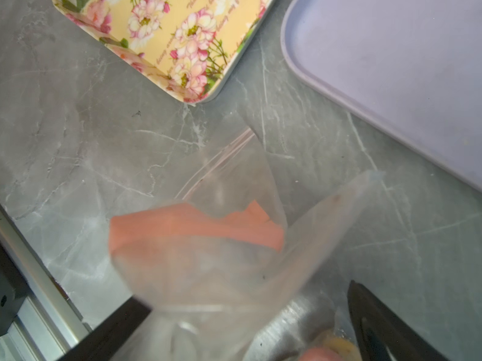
How far ahead of the fingertips is the lilac tray located at (x=440, y=70), measured along the gripper's pointing direction, in centimeters? Roughly is fine.
approximately 7 centimeters
To line the hand up with the floral tray located at (x=180, y=41), how far left or right, and how far up or down, in centimeters? Roughly is fine.
left by 6 centimeters; up by 11 centimeters
How far away along the pointing direction is the floral tray located at (x=180, y=41) from the gripper fingertips, in centimeters? Roughly is fine.
approximately 13 centimeters
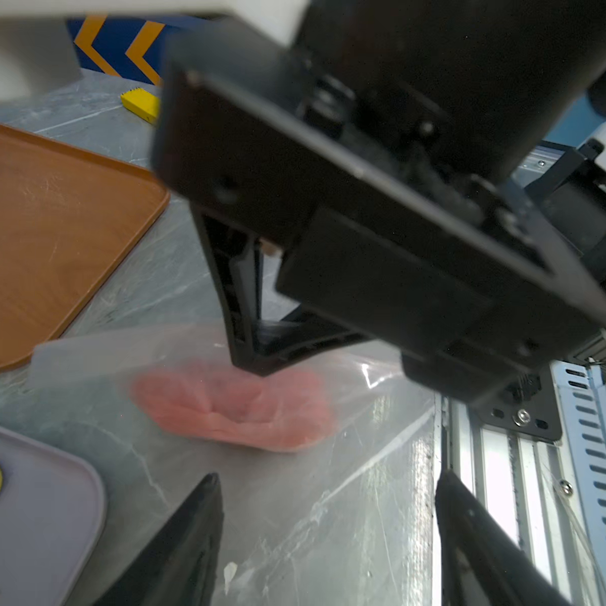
How far ahead of the fingertips is the wooden tray located at (x=0, y=217), measured along the gripper's pointing direction, in centimeters? Roughly is fine.
approximately 25 centimeters
To line the hand up with the wooden tray located at (x=0, y=217), how far left or right, and how far up or down, in centimeters? Roughly is fine.
left by 30 centimeters; up by 1 centimeter
